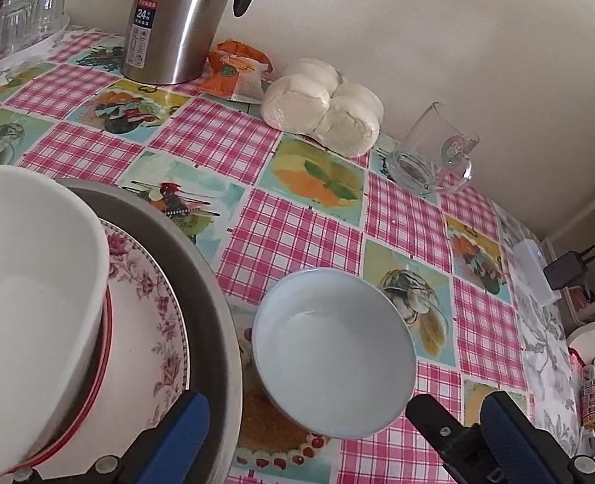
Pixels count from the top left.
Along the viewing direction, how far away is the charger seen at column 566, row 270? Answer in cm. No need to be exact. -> It's roughly 39 cm from the lens.
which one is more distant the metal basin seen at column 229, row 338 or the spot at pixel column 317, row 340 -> The spot at pixel column 317, row 340 is deeper.
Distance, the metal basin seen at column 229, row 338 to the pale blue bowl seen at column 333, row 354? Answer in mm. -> Around 87 mm.
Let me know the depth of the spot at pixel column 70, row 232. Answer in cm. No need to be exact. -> That's 12 cm.
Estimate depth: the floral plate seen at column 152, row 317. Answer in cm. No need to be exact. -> Depth: 18 cm.
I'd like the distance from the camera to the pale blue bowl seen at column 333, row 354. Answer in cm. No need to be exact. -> 23 cm from the camera.
